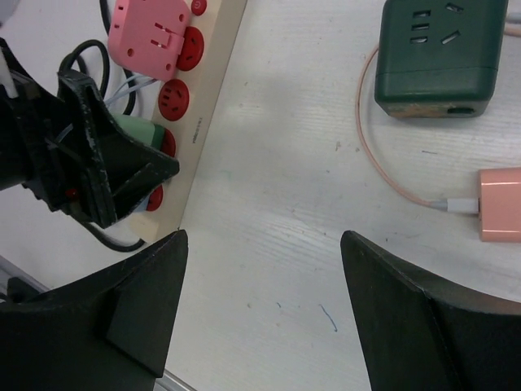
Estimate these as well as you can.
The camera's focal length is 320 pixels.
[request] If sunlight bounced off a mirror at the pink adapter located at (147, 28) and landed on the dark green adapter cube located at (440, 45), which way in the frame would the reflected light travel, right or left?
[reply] Right.
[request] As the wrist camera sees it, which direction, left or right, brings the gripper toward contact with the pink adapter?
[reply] Left.
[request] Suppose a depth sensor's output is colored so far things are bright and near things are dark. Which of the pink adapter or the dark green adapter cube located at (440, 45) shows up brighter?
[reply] The pink adapter.
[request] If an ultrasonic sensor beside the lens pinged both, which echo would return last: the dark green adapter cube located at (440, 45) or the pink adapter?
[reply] The pink adapter.
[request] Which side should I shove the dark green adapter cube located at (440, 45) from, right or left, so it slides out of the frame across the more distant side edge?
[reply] Right.
